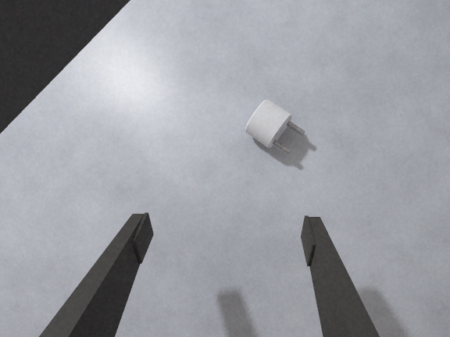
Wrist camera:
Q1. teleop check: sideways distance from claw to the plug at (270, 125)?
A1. To be in line with the plug at (270, 125), the fingertips should slide 29 millimeters right.

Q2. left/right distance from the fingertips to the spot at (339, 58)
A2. Seen from the wrist camera, the spot at (339, 58) is offset from the fingertips by 91 millimeters right.

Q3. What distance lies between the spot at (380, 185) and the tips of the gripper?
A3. The spot at (380, 185) sits 133 millimeters from the gripper's fingertips.

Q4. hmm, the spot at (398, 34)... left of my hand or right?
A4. To grasp the spot at (398, 34), the jaws have to slide right.

